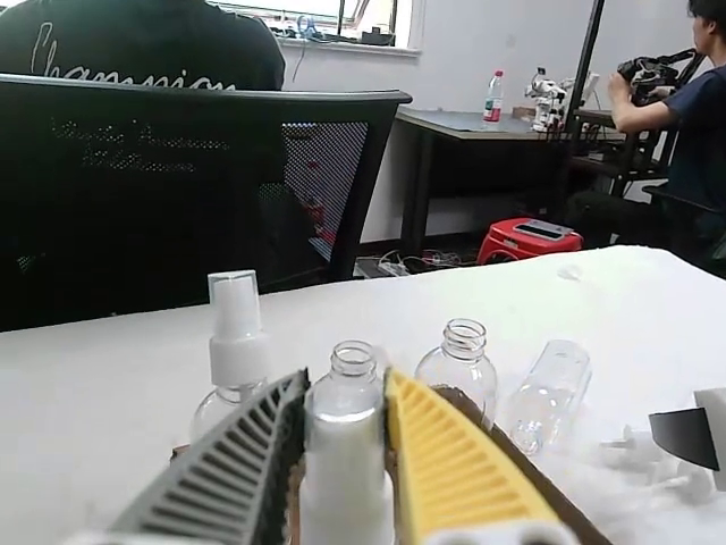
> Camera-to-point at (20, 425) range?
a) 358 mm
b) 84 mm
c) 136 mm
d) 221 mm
a
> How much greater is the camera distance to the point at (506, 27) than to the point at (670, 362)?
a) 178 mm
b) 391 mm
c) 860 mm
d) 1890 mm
d
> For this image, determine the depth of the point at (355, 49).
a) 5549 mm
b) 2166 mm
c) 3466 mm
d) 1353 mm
b
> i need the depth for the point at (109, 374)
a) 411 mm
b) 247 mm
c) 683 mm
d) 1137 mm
a
